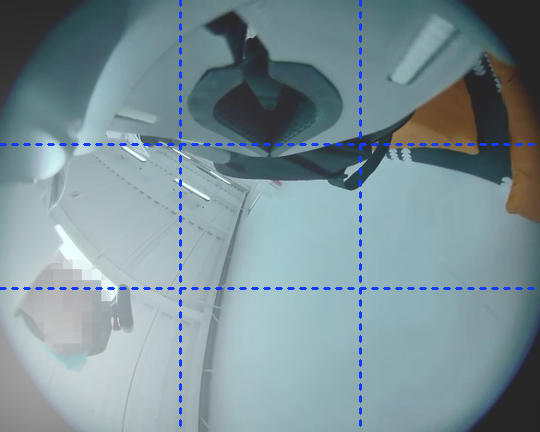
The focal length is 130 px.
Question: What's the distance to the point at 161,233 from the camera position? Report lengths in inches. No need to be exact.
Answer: Approximately 74 in.

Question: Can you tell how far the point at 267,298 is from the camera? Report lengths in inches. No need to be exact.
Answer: 31 in from the camera.

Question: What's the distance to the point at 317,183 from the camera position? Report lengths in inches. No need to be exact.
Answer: Estimated at 38 in.

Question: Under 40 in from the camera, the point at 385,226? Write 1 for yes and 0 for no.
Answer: 1

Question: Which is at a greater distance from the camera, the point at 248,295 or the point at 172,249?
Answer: The point at 172,249, I'd say.

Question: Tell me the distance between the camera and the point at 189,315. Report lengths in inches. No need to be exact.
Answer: I'd estimate 43 in.

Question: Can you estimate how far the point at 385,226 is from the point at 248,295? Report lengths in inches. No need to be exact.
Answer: Just about 44 in.

